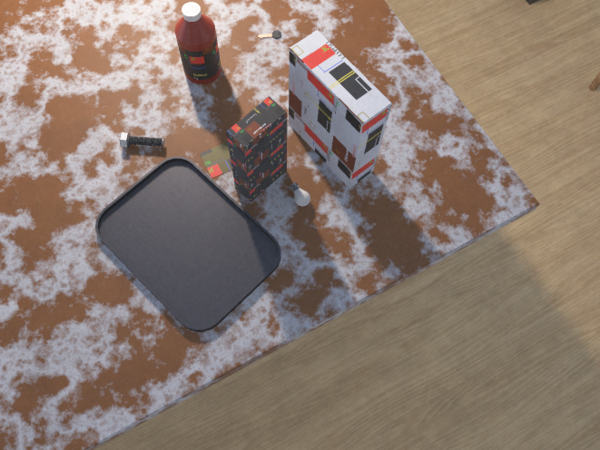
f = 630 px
3D dist the surface at 166,284 to the bolt near 140,141 = 0.26m.
3D dist the surface at 295,347 to the box near 259,148 = 1.03m.
3D dist the bulb near 300,195 to the tray near 189,242 = 0.20m.
3D dist the surface at 96,51 to the surface at 334,160 = 0.51m.
3D dist the surface at 221,148 to the surface at 216,198 = 0.10m.
more remote of the box near 259,148 and the bolt near 140,141 = The bolt.
viewer distance to the surface at 109,235 = 1.05m.
